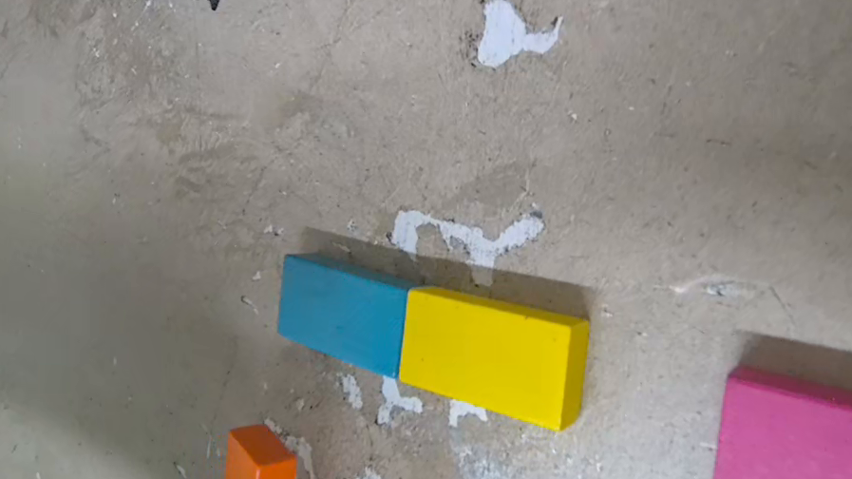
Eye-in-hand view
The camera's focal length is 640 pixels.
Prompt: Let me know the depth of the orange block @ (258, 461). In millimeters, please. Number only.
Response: 215

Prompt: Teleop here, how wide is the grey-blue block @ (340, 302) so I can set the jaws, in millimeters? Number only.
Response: 32

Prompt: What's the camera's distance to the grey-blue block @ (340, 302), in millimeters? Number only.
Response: 230

